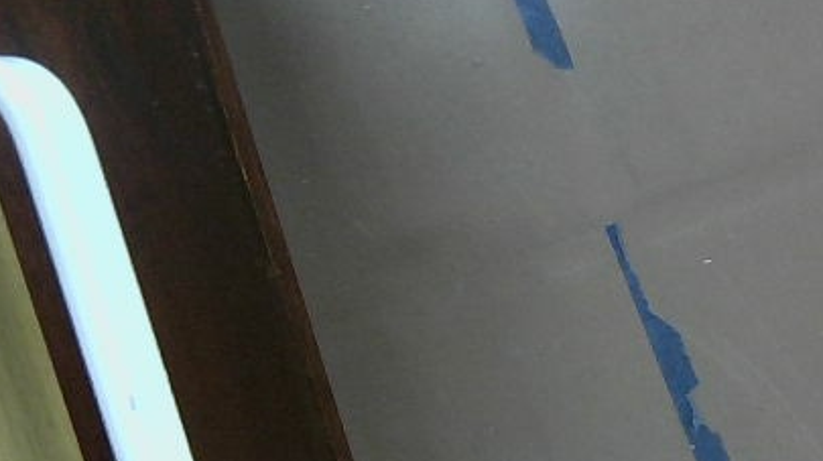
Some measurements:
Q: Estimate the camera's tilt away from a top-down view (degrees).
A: 19°
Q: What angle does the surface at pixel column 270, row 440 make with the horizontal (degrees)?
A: 89°
